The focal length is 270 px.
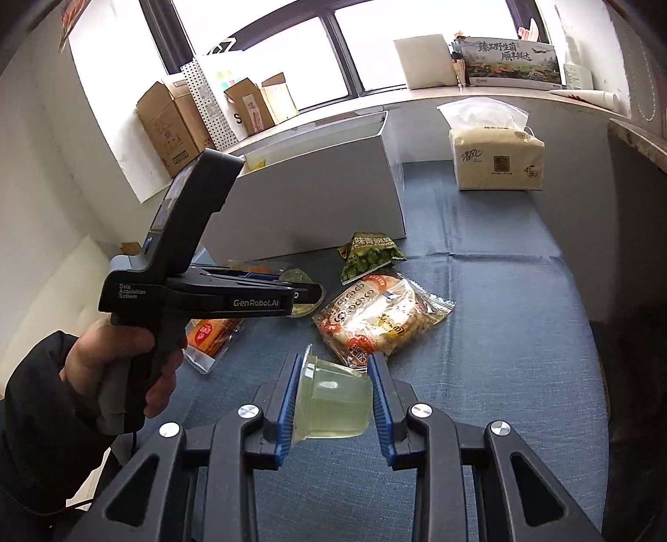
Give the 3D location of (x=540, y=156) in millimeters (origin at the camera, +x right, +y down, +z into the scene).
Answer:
(273, -160, 249)

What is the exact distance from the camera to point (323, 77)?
0.864 metres

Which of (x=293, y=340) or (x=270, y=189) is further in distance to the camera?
(x=270, y=189)

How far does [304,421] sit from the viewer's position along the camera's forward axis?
94 mm

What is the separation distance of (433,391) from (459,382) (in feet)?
0.062

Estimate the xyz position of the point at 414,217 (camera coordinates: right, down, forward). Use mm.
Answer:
(101, -67, 317)

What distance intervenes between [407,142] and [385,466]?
0.494 m

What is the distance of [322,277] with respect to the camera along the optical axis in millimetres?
284

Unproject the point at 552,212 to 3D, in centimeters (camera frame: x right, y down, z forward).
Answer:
(28.1, -8.3, 25.1)

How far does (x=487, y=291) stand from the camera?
197 mm

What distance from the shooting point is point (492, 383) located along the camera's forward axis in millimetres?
140

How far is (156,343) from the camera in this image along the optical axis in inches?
4.89

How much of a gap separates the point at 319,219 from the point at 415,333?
0.170m

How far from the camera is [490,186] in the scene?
12.29 inches

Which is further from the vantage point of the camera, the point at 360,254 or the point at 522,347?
the point at 360,254

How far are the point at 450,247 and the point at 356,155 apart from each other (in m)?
0.131

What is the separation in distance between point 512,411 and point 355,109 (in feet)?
1.670

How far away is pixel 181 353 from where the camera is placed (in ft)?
0.526

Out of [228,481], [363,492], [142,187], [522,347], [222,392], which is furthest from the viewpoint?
[142,187]

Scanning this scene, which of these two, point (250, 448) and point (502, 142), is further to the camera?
point (502, 142)

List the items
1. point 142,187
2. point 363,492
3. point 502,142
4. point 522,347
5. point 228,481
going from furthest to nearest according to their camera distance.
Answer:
point 142,187 → point 502,142 → point 522,347 → point 363,492 → point 228,481

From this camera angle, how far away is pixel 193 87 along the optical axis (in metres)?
0.681
